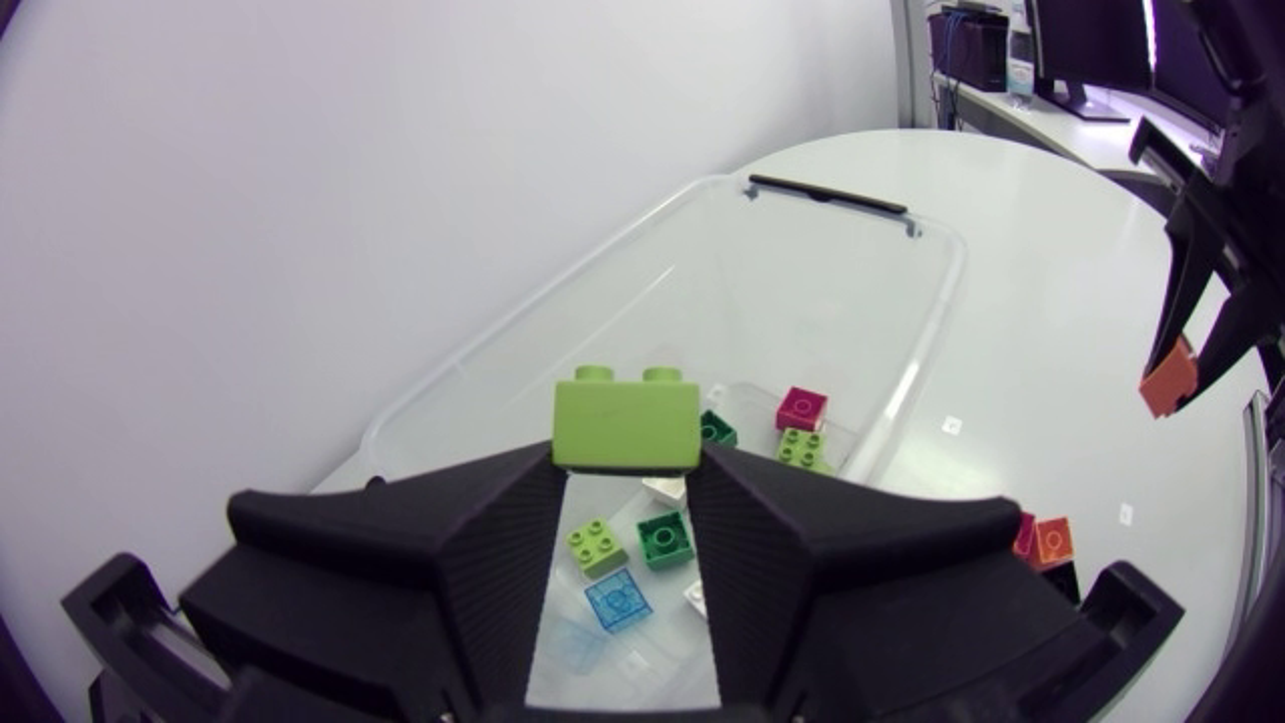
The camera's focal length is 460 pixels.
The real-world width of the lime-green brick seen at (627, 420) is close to 1.9 cm.
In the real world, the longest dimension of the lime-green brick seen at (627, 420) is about 3.0 cm.
